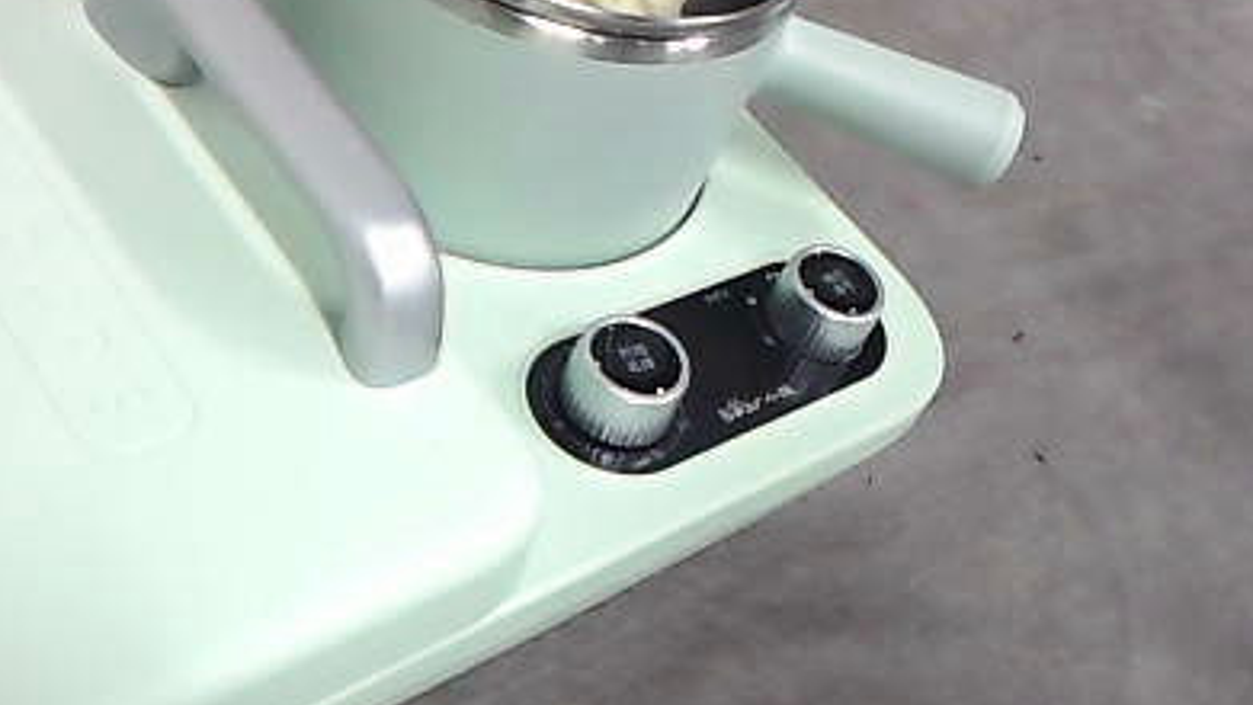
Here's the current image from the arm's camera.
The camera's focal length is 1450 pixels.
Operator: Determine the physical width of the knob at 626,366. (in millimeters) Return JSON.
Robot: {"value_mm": 35}
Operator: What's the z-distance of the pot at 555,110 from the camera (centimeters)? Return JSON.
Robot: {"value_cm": 38.3}
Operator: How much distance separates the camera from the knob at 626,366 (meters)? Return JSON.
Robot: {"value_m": 0.398}
